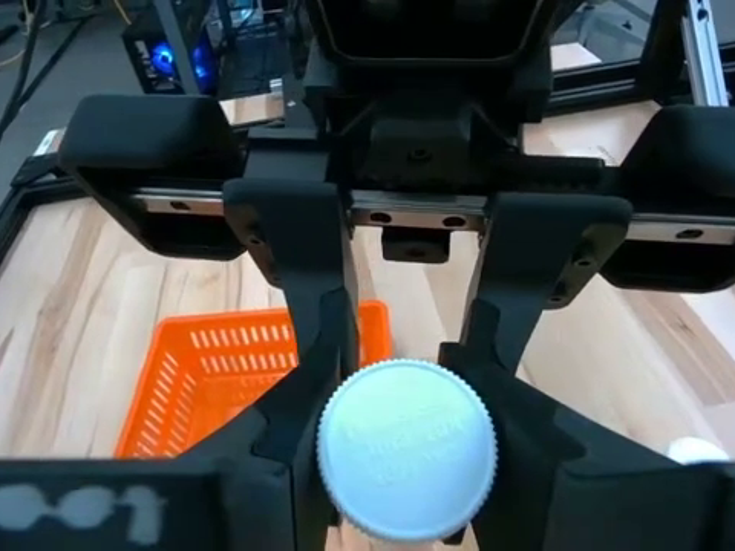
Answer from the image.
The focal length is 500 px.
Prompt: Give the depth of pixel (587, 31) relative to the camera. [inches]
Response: 100.3 in from the camera.

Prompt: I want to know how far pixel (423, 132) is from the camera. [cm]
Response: About 11.6 cm.

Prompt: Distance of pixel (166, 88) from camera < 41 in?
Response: no

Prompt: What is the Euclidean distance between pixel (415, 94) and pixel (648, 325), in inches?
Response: Around 12.4 in.

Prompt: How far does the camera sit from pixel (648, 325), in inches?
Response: Around 14.1 in.

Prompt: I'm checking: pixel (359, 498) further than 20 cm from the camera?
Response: no

